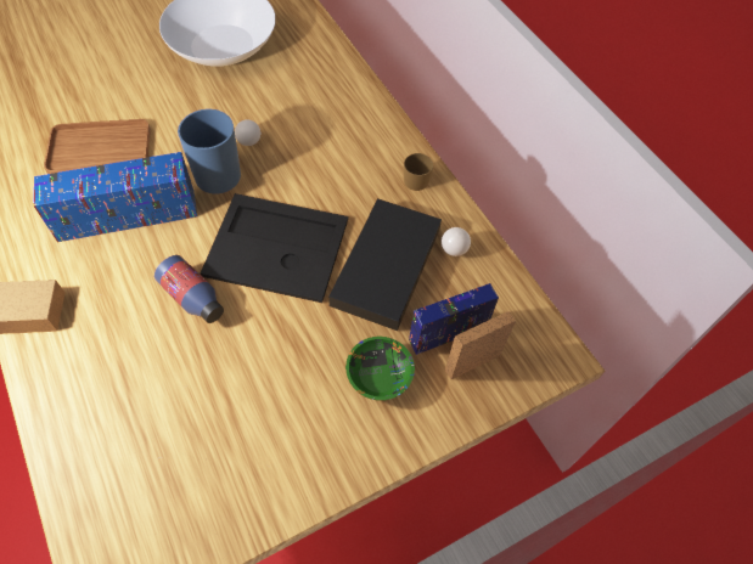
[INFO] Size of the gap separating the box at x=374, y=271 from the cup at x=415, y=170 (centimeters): 5.6
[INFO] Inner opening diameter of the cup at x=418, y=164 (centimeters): 4.4
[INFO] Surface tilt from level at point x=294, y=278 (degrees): 0
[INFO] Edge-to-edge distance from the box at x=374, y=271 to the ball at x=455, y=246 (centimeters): 1.1
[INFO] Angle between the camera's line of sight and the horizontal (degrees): 59
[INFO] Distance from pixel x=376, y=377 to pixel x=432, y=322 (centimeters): 11.3
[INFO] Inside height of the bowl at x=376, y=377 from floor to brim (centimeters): 2.1
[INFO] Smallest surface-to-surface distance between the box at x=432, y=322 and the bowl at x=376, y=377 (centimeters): 1.4
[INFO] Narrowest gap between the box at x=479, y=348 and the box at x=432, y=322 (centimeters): 2.9
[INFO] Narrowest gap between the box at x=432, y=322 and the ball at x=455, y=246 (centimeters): 9.3
